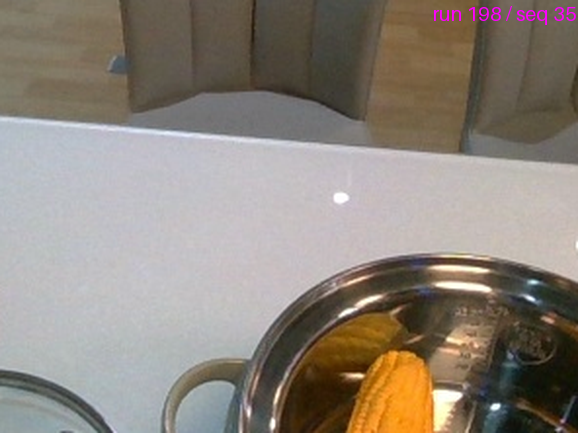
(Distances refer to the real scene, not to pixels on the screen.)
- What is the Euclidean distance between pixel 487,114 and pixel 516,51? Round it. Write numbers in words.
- Twelve centimetres
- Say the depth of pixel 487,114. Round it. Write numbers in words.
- One hundred forty centimetres
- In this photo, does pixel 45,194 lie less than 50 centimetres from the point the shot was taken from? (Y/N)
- N
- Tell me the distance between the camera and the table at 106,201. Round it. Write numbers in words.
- Seventy-two centimetres
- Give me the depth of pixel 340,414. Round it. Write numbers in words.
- Forty-four centimetres
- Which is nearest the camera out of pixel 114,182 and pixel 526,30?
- Pixel 114,182
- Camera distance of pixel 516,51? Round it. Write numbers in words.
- One hundred thirty-five centimetres
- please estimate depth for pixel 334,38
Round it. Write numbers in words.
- One hundred thirty-eight centimetres
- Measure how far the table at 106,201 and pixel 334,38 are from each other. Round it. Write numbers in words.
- Seventy-seven centimetres
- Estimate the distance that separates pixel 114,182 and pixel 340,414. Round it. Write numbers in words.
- Thirty-nine centimetres
